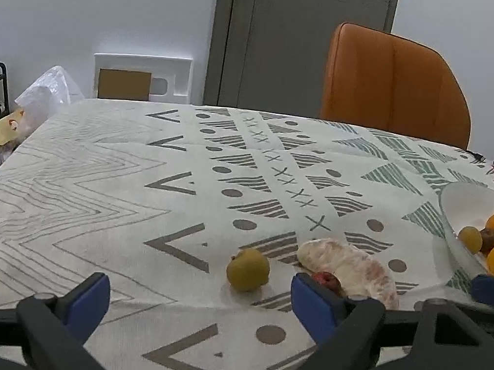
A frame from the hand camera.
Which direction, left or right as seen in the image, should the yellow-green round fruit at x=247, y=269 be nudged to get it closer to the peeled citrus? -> right
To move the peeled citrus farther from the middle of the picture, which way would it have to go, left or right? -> right
